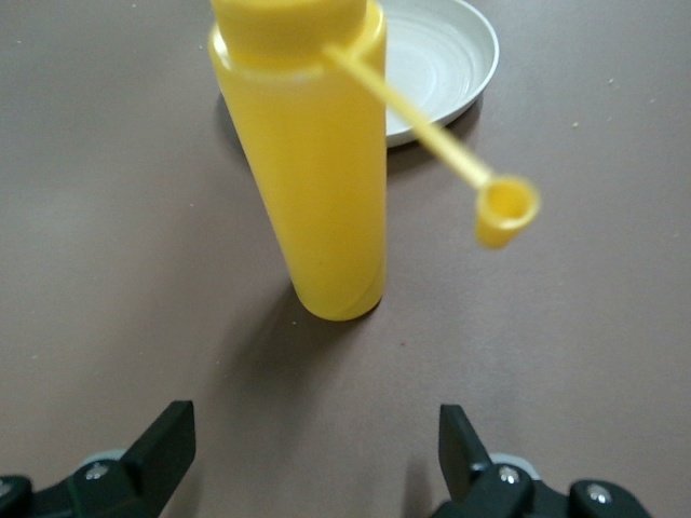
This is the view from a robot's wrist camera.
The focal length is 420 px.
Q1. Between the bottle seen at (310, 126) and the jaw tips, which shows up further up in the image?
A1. The bottle seen at (310, 126).

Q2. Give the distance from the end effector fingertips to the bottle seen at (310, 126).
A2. Roughly 11.0 cm.

